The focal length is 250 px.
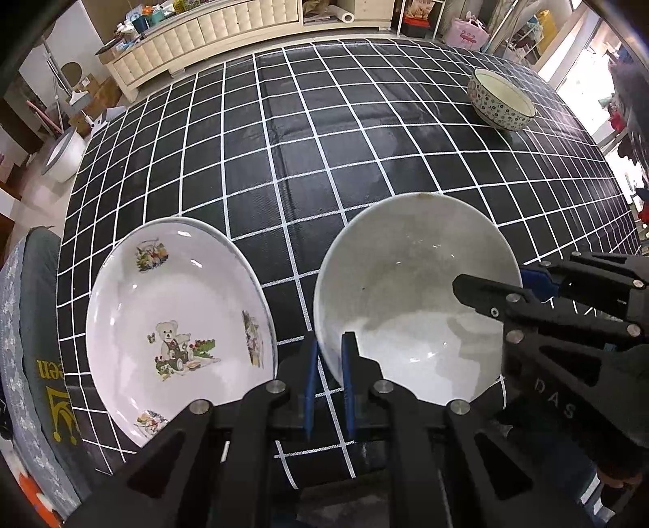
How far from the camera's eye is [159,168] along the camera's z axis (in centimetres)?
22.2

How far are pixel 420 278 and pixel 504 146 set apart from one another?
26.2cm

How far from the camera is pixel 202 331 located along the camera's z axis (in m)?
0.157

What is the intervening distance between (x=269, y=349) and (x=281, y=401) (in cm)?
6.5

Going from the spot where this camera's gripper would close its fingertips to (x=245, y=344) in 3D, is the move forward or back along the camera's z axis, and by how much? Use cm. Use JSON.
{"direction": "forward", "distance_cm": 2.1}

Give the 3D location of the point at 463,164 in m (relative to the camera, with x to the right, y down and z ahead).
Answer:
(0.146, -0.117, 0.222)

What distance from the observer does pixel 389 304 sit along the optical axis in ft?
0.465

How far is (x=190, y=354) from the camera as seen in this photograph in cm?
15.4

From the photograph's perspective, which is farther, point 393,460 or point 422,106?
point 422,106

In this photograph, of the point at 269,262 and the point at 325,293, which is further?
the point at 269,262

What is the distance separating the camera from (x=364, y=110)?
238mm

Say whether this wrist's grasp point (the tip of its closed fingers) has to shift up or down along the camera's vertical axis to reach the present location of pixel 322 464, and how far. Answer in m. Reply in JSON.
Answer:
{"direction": "down", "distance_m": 0.117}

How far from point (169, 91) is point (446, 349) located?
49.7cm

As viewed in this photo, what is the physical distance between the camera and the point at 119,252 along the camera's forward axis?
0.479 feet

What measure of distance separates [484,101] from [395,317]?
290 mm

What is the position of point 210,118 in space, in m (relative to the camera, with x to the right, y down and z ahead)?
(-0.146, -0.191, 0.239)

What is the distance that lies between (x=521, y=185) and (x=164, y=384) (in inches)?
16.34

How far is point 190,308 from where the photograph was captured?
0.526 ft

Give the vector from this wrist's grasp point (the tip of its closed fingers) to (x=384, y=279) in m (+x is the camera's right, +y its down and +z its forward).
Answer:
(0.033, -0.031, 0.011)

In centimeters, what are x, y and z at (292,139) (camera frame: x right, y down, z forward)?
(-3.6, -13.5, 22.6)

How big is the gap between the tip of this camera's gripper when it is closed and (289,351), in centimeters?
6.1

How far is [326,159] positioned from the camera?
0.220m

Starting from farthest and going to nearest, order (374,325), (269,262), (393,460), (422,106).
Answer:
(422,106)
(269,262)
(374,325)
(393,460)

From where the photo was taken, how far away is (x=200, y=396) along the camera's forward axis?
148 mm

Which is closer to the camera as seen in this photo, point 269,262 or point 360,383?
point 360,383

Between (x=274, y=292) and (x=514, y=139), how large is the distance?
0.369m

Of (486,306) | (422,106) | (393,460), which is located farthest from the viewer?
(422,106)
